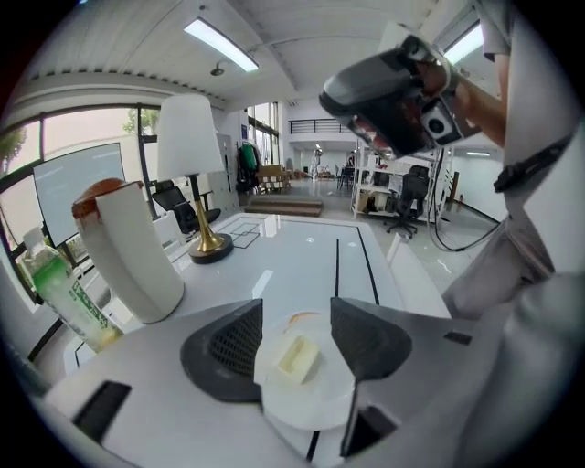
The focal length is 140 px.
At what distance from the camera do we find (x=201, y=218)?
0.309m

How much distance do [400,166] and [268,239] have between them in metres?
3.133

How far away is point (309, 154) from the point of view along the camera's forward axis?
5624 millimetres

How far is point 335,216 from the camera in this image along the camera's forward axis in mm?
2792

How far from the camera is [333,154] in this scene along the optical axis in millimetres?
5259

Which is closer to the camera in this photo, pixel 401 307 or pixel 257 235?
pixel 401 307

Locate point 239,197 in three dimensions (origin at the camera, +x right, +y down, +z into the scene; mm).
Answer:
(-1586, -1012, 3723)

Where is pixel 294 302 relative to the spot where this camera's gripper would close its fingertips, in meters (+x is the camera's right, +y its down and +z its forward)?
(-0.007, 0.067, 0.116)

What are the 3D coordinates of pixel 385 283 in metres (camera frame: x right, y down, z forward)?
(0.188, 0.105, 0.246)

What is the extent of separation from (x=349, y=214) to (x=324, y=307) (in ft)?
9.661

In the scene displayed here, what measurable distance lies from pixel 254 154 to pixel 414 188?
402.2cm

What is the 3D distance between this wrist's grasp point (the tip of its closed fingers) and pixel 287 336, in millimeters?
112

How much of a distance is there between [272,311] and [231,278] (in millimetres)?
122

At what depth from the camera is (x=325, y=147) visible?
17.163ft

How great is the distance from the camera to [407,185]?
1.712 m

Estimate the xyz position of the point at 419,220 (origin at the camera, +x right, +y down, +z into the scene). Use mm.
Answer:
(2889, -290, 2553)

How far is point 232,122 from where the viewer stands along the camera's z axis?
10.081ft

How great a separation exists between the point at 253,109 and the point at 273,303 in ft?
20.071

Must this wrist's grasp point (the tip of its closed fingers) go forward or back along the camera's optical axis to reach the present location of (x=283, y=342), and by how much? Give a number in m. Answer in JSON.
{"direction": "forward", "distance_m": 0.051}

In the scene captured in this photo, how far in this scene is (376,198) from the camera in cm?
254.1

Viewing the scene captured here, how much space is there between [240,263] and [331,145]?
6.308 meters

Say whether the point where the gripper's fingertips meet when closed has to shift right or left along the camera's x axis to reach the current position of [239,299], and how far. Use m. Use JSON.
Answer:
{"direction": "left", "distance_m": 0.107}

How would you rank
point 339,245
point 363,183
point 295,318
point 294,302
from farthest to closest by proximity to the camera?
1. point 363,183
2. point 339,245
3. point 294,302
4. point 295,318

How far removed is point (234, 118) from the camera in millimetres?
3099

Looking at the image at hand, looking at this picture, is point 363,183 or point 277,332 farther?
point 363,183

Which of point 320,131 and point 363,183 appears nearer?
point 363,183

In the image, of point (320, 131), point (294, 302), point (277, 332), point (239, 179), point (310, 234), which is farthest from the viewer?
point (320, 131)
